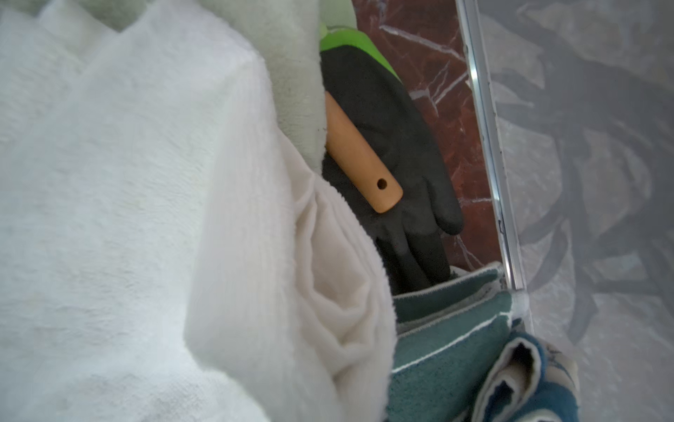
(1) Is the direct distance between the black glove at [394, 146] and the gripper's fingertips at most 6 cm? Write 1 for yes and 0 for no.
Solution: 0
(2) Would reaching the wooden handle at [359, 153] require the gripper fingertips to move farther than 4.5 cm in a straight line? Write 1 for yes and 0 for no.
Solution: 1
